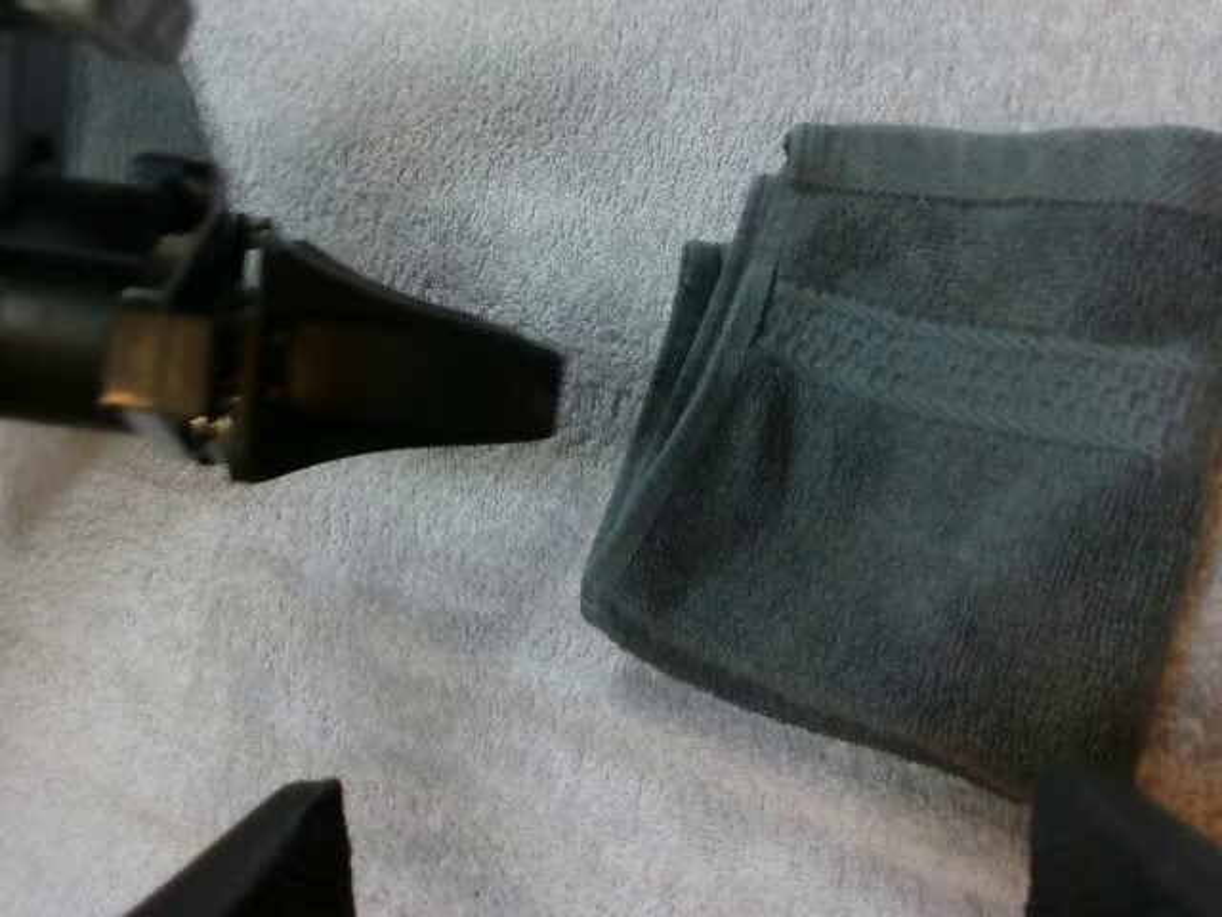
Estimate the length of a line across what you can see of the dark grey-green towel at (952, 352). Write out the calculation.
Actual size ~ 16.1 cm
Edges: (840, 736), (1017, 135)
Size in pixels = sqrt((1017 - 840)**2 + (736 - 135)**2) = 627 px
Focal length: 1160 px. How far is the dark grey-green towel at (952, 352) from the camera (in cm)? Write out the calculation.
Distance from the camera = focal length * actual size / size in pixels = 1160 * 16.1 / 627 = 29.8 cm
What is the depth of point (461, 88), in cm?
42.2
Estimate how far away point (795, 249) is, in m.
0.326
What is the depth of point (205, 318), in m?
0.250
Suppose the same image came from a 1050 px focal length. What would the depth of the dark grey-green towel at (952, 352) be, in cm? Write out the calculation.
Distance from the camera = focal length * actual size / size in pixels = 1050 * 16.1 / 627 = 27.0 cm
